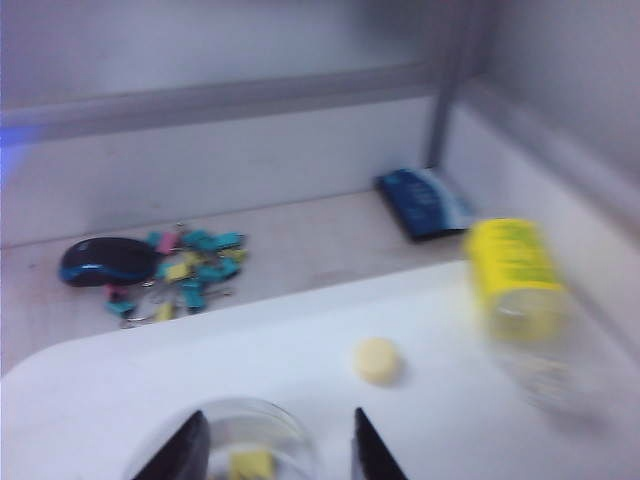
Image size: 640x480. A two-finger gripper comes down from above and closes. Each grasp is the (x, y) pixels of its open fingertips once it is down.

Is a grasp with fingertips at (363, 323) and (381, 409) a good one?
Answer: Yes

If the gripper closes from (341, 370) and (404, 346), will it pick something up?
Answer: Yes

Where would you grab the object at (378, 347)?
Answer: [[341, 357], [412, 367]]

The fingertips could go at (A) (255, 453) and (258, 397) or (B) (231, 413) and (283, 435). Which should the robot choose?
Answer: A

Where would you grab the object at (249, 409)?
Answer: [[254, 397], [258, 452]]

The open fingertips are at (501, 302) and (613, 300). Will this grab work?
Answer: No

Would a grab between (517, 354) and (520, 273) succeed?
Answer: No

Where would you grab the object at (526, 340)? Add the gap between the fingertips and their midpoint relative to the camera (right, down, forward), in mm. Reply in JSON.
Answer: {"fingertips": [[464, 293], [567, 295]], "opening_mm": 80, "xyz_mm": [150, 44, 361]}

